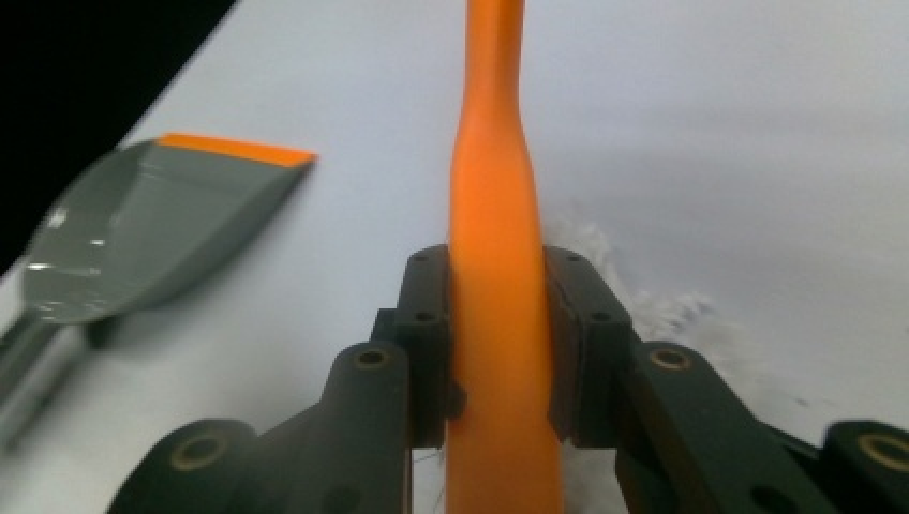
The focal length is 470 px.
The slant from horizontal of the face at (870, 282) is 0°.
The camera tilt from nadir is 37°.
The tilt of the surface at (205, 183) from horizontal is 6°.
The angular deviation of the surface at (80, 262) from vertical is 30°.
